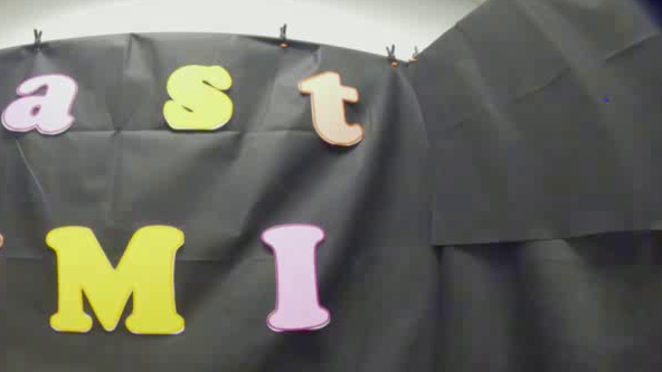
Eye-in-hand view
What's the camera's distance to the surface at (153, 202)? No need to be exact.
around 85 cm
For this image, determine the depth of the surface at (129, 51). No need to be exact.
around 97 cm
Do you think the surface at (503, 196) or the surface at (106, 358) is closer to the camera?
the surface at (106, 358)
